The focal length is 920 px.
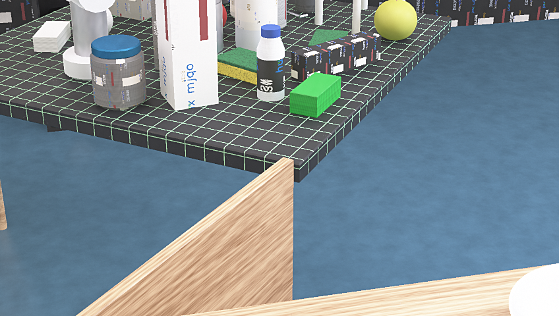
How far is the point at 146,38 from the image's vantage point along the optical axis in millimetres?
1710

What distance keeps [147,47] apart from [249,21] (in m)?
0.194

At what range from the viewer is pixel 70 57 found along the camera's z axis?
1.519m

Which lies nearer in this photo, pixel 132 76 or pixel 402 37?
pixel 132 76

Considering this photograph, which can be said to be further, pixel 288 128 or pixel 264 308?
pixel 288 128

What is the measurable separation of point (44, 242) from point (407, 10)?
1428 millimetres

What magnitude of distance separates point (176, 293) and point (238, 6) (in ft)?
2.783

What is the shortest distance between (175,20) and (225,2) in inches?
21.69

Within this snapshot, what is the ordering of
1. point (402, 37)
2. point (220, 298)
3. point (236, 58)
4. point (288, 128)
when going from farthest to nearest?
point (402, 37)
point (236, 58)
point (288, 128)
point (220, 298)

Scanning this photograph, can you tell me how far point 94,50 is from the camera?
138.1cm

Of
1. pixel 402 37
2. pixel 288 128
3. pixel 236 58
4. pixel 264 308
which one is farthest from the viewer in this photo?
pixel 402 37

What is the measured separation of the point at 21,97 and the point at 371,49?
584mm

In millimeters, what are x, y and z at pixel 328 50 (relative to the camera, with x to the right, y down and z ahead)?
(81, -177, 1518)

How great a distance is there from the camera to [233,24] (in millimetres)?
1787

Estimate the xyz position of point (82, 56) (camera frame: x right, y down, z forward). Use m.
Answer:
(-0.324, -0.166, 1.522)

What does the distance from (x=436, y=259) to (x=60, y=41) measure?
133.1 cm

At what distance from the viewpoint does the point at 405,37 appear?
169.1 cm

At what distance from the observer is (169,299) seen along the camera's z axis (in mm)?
865

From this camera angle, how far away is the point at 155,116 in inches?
54.78

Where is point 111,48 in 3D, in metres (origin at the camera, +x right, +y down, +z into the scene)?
(-0.250, -0.163, 1.376)

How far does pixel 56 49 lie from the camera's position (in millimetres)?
1641

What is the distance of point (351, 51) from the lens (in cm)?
155.0

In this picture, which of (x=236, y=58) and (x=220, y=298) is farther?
(x=236, y=58)
